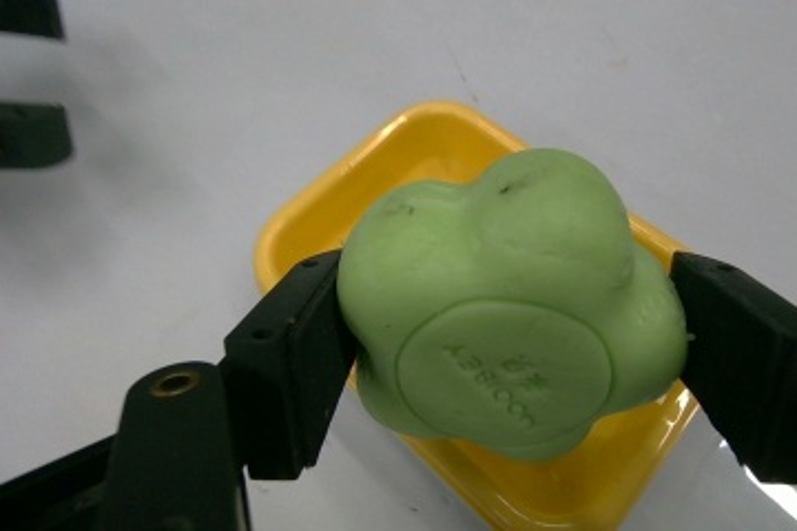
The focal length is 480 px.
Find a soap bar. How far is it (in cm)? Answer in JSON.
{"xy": [512, 315], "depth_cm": 7.2}
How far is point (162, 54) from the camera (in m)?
0.239
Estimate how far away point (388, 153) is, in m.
0.167
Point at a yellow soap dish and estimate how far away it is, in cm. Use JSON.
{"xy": [574, 492], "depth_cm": 12.2}
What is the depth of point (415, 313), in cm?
7.4
